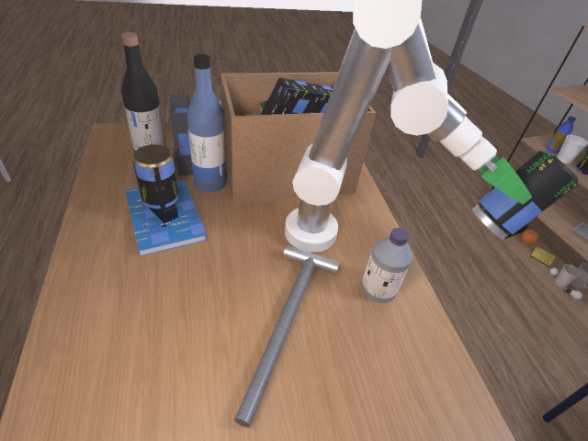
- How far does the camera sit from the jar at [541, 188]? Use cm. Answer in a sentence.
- The camera sees the jar at [541, 188] at a depth of 62 cm.
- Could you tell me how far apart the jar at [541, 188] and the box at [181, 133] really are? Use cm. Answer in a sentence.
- Measured in 3D, the distance from the jar at [541, 188] to the box at [181, 133] is 71 cm.
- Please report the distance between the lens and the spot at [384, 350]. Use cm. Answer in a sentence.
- The z-distance from the camera to the spot at [384, 350] is 67 cm.
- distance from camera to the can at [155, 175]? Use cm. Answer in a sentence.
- The estimated depth of the can at [155, 175] from the camera is 74 cm.
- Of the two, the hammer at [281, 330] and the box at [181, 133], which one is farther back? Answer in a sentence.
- Of the hammer at [281, 330] and the box at [181, 133], the one with the larger depth is the box.
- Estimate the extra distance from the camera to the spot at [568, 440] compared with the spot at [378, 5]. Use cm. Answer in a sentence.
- The camera's distance to the spot at [568, 440] is greater than its distance to the spot at [378, 5] by 96 cm.
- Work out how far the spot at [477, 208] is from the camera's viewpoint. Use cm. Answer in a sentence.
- The distance from the camera to the spot at [477, 208] is 69 cm.
